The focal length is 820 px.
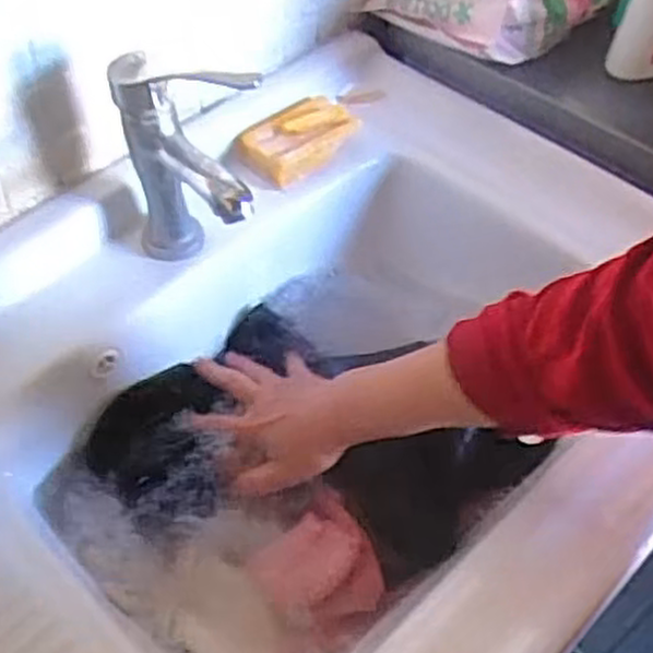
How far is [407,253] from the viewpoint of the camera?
30.43 inches

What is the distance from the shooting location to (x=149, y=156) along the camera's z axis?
58.3 cm

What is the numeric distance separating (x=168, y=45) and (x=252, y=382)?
0.29 metres

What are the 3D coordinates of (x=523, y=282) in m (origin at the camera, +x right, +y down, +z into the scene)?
(0.176, -0.039, 0.762)

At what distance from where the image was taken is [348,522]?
608 mm

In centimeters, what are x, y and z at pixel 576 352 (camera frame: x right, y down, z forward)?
(13.2, 1.4, 45.2)

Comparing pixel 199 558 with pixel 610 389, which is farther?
pixel 199 558

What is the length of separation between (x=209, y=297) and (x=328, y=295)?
12.0 centimetres

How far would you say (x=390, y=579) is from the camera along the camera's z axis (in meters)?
0.58

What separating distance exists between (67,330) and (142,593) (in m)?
0.20

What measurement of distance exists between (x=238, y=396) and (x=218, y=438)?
0.05 meters

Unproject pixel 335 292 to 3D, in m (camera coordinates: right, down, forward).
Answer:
(0.007, -0.031, 0.765)

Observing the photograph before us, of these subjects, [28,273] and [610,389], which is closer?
[610,389]

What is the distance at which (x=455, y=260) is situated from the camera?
0.77m

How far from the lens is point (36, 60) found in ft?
1.81

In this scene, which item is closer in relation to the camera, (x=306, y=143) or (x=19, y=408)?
(x=19, y=408)

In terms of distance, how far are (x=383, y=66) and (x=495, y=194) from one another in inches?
7.00

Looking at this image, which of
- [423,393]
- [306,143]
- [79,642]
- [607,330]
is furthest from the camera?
[306,143]

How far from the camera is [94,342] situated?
0.61 metres

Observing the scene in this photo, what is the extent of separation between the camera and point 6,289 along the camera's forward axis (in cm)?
59.8

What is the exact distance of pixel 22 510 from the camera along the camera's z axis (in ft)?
1.90

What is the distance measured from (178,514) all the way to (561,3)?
55.1 centimetres

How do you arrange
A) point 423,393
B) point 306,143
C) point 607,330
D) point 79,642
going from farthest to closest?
1. point 306,143
2. point 423,393
3. point 79,642
4. point 607,330
